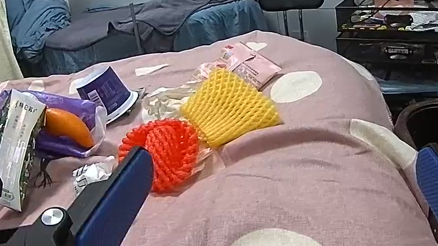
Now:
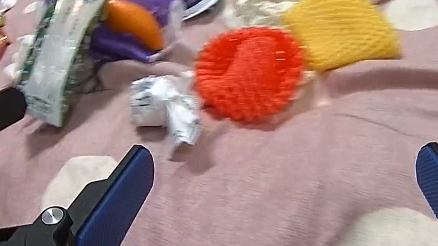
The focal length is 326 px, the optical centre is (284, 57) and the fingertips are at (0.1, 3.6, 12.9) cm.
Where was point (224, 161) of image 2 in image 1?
[143, 218]
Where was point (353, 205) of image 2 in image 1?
[232, 230]
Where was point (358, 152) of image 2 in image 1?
[237, 197]
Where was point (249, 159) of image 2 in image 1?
[160, 214]
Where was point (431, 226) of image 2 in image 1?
[299, 239]
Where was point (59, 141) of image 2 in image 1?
[22, 222]
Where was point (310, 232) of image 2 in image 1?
out of view
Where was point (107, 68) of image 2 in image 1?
[51, 165]
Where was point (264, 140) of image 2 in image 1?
[172, 201]
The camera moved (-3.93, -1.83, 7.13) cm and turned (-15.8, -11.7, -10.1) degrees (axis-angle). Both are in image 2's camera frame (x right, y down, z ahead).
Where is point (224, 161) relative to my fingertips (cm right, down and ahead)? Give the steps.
In image 1: (143, 218)
Lens distortion: too large to triangulate
Depth by eye ≈ 18.0 cm
Right of the camera ≈ -3.4 cm
Down from the camera ≈ 6.1 cm
Offset = (right, down, depth) - fingertips = (-3.4, 6.1, 18.0) - (0.1, 3.6, 12.9) = (-3.5, 2.5, 5.1) cm
Between the fingers? no
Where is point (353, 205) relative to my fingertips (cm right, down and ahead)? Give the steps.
In image 1: (232, 230)
Lens distortion: too large to triangulate
Depth by eye ≈ 13.9 cm
Right of the camera ≈ 3.2 cm
Down from the camera ≈ 7.0 cm
Offset = (right, down, depth) - fingertips = (3.2, 7.0, 13.9) - (0.1, 3.6, 12.9) = (3.1, 3.4, 1.0) cm
Between the fingers? no
